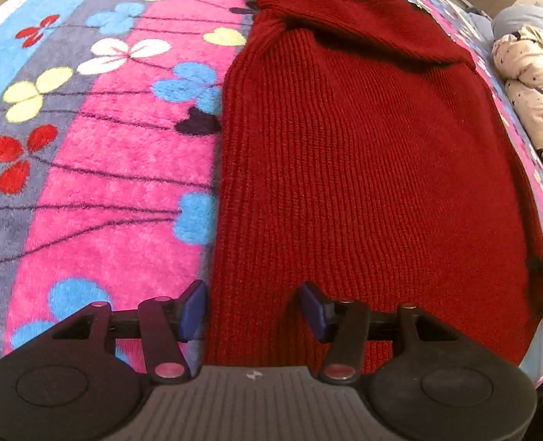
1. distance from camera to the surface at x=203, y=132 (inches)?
Approximately 7.9 in.
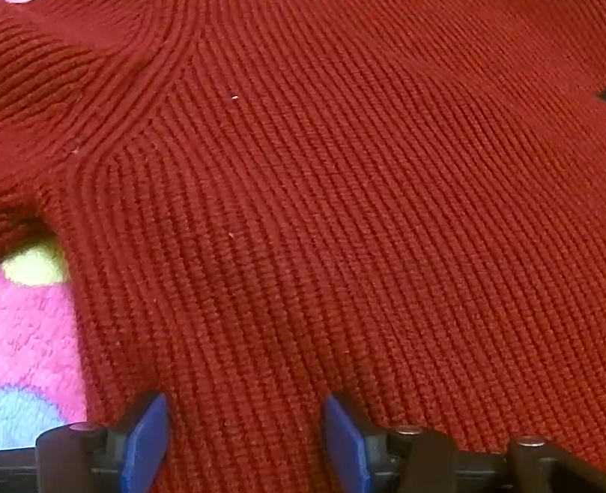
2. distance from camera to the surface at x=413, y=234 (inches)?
Approximately 7.8 in.
